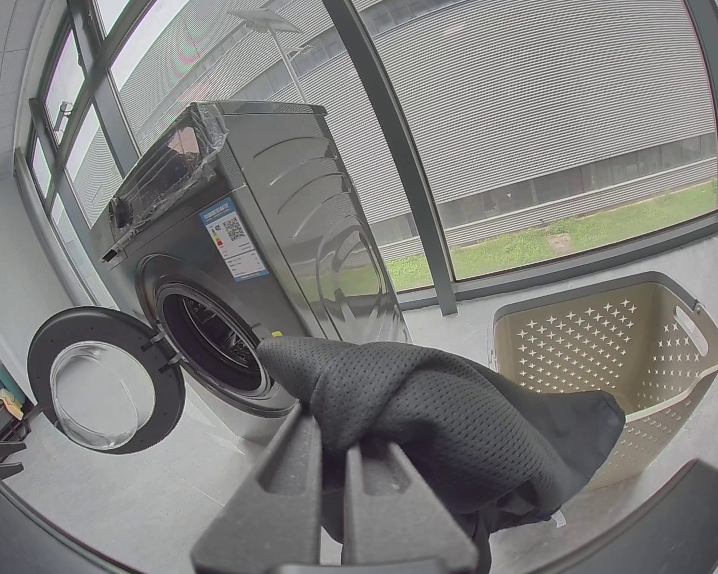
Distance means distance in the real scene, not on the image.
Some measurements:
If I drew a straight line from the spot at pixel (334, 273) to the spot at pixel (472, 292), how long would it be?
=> about 796 mm
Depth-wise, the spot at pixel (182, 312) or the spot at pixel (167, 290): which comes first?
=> the spot at pixel (167, 290)
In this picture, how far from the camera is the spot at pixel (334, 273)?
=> about 466 mm
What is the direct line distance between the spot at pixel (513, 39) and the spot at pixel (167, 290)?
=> about 1261 mm
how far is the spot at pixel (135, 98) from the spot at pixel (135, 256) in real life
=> about 1500 mm
